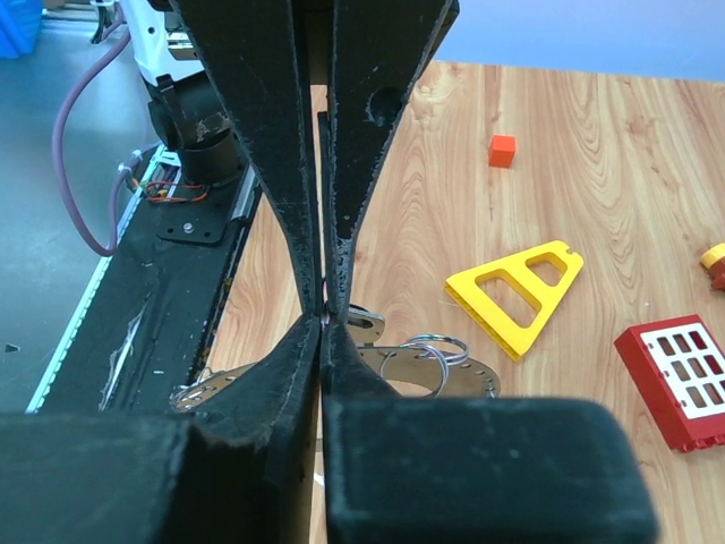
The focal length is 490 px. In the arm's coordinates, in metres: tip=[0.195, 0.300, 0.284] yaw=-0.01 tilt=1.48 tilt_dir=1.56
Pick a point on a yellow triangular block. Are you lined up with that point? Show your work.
Yellow triangular block: at (514, 337)
Going straight down, the gripper lands at: (322, 328)
Gap right in the picture ≈ 0.161 m
Gap up in the picture ≈ 0.124 m
Picture right, in the arm's axes = (cos(yaw), sin(yaw)) = (cos(-0.01), sin(-0.01)) = (1.000, -0.010)
Picture up, in the arm's axes = (-sin(yaw), cos(yaw)) = (0.010, 1.000)
Move = gap right × picture right + gap up × picture up = 0.161 × (1.000, -0.010) + 0.124 × (0.010, 1.000) = (0.162, 0.122) m
New position = tip + move = (0.195, 0.300) + (0.162, 0.122) = (0.357, 0.422) m
Distance to move = √(0.162² + 0.122²) = 0.203 m
Lined up (within 0.02 m)? 0.203 ≥ 0.02, so no
